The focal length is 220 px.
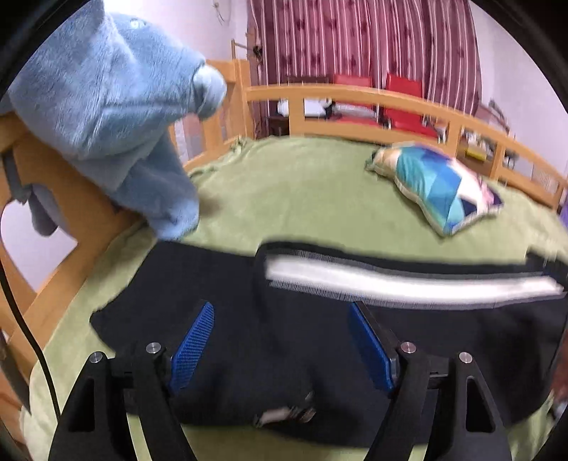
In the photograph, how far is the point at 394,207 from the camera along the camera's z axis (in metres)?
0.432

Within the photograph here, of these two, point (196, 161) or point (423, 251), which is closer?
point (423, 251)

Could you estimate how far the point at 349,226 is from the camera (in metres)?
0.385

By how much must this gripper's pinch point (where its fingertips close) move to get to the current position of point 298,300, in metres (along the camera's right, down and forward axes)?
(0.023, 0.030, 0.131)

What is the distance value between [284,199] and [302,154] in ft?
0.972

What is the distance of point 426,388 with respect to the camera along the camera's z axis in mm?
45

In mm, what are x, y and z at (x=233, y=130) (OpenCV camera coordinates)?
(-194, -478, 793)

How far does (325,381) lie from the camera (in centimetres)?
18.7

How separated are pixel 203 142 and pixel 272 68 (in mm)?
1649

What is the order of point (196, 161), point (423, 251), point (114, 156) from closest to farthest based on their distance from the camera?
1. point (114, 156)
2. point (423, 251)
3. point (196, 161)

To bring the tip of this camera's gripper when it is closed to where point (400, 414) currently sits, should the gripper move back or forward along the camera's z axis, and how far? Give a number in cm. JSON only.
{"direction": "back", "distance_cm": 9.1}

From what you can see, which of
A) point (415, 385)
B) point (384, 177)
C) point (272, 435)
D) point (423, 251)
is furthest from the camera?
point (384, 177)

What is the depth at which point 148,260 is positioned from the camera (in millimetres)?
305

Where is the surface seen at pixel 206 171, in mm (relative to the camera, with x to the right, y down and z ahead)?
(-225, -230, 615)

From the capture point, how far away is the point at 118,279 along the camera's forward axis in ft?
0.980

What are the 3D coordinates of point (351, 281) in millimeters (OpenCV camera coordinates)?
(93, 44, 272)

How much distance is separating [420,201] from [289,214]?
28.0 centimetres

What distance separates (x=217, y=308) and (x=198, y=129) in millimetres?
609

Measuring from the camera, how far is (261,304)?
0.260m

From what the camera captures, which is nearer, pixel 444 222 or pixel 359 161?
pixel 444 222

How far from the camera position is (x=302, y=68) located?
1.501m

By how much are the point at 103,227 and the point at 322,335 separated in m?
0.449

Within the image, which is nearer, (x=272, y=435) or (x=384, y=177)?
(x=272, y=435)

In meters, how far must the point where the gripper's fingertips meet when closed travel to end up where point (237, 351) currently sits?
0.124

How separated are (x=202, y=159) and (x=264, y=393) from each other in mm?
666

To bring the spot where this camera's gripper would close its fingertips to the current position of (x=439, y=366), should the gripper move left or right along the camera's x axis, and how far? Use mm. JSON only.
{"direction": "right", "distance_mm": 60}

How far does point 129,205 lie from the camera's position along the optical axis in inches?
13.33
